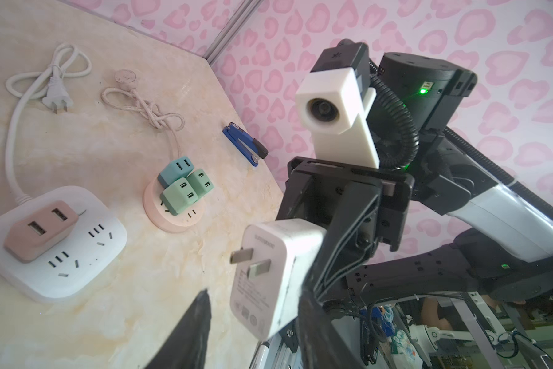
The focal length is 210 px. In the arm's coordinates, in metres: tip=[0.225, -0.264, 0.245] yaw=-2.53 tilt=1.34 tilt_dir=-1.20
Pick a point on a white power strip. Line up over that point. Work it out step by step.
White power strip: pixel (52, 277)
Going straight down, the gripper lands at: (82, 359)
Error right in the picture ≈ -0.061 m
Error up in the picture ≈ 0.052 m
Picture right, in the arm's axes = (cos(yaw), sin(yaw)) = (cos(-2.53), sin(-2.53)) = (-0.819, -0.574)
Picture up, in the arm's axes = (-sin(yaw), cos(yaw)) = (0.574, -0.819)
Move = error right * picture right + error up * picture up = -0.061 * (-0.819, -0.574) + 0.052 * (0.574, -0.819) = (0.080, -0.008) m
Target = tip + move = (0.225, -0.264) + (0.080, -0.008) = (0.305, -0.272) m
Length of the move = sqrt(0.080^2 + (-0.008)^2) = 0.080 m
Lined up already (within 0.02 m)? 0.080 >= 0.02, so no
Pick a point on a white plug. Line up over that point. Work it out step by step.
White plug: pixel (274, 259)
Going straight down, the gripper lands at: (82, 359)
Error right in the picture ≈ 0.006 m
Error up in the picture ≈ 0.019 m
Picture right, in the arm's axes = (cos(yaw), sin(yaw)) = (cos(-2.53), sin(-2.53)) = (-0.819, -0.574)
Picture up, in the arm's axes = (-sin(yaw), cos(yaw)) = (0.574, -0.819)
Move = error right * picture right + error up * picture up = 0.006 * (-0.819, -0.574) + 0.019 * (0.574, -0.819) = (0.006, -0.019) m
Target = tip + move = (0.225, -0.264) + (0.006, -0.019) = (0.231, -0.283) m
Length of the move = sqrt(0.006^2 + (-0.019)^2) = 0.01992 m
Lined up already (within 0.02 m)? 0.01992 < 0.02, so yes
